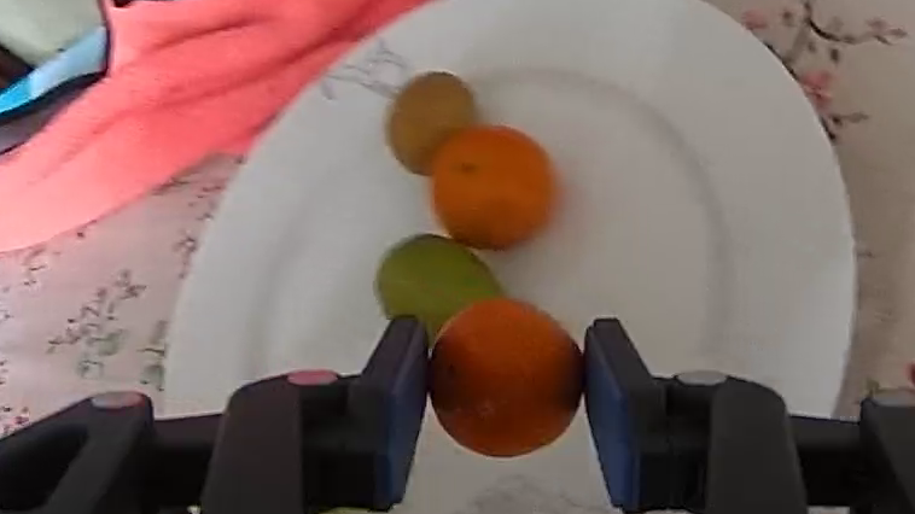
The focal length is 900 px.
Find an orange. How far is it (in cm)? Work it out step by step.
Location: (495, 190)
Opposite edges: (431, 191), (555, 183)
Apparent size = sqrt((555 - 431)^2 + (191 - 183)^2) = 124 px
Actual size ≈ 3.2 cm
Depth = focal length * actual size / apparent size = 900 * 3.2 / 124 = 23.2 cm
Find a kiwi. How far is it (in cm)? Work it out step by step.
Location: (435, 107)
Opposite edges: (393, 154), (463, 81)
Apparent size = sqrt((463 - 393)^2 + (154 - 81)^2) = 101 px
Actual size ≈ 2.8 cm
Depth = focal length * actual size / apparent size = 900 * 2.8 / 101 = 25.0 cm
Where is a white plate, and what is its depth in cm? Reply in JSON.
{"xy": [703, 228], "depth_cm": 21.0}
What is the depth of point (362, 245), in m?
0.264
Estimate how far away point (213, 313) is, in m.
0.270
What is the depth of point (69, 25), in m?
0.487
